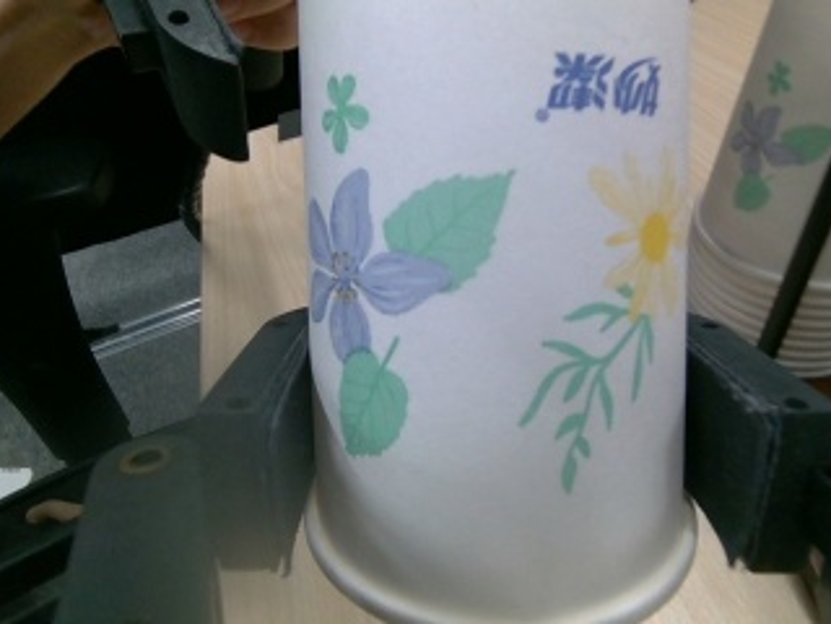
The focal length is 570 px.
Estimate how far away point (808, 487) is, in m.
0.064
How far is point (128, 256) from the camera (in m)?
1.529
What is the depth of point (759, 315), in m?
0.189
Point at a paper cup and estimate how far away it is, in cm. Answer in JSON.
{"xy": [502, 513], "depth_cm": 6.1}
